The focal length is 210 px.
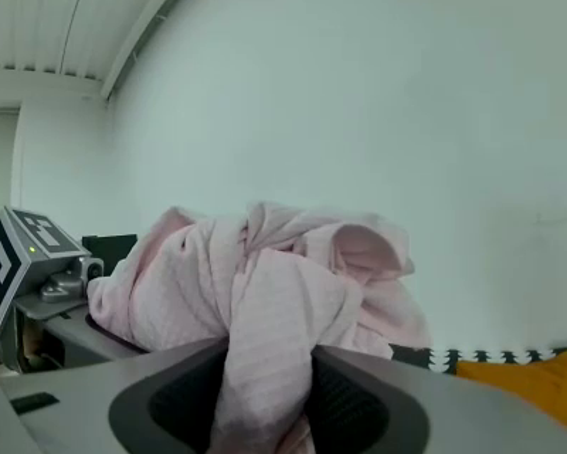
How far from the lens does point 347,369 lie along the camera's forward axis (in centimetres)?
7.0

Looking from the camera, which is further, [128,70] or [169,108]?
[128,70]

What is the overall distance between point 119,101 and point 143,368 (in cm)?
251.4

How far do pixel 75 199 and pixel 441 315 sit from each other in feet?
8.04

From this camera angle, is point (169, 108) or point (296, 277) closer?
point (296, 277)

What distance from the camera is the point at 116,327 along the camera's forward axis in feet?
0.36

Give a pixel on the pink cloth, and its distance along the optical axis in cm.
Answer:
(267,366), 8.2 cm

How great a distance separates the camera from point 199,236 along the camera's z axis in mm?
111

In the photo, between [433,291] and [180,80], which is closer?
[433,291]

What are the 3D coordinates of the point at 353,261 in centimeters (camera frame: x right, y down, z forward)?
(4.0, 2.0, 11.8)

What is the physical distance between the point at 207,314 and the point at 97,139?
102.22 inches

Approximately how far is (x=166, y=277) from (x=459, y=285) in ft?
1.65

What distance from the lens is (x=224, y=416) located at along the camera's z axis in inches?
2.98

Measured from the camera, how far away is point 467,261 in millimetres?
350

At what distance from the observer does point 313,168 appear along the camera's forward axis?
0.54 meters

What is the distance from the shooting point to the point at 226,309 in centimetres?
9.9

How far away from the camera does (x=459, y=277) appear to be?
36.0cm

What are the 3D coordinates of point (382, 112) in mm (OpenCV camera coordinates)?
(221, -254, 425)
